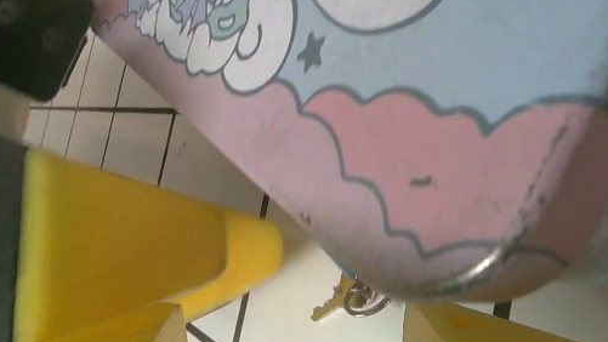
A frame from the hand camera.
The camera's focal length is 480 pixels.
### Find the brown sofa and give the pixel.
not found

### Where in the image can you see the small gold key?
column 324, row 308

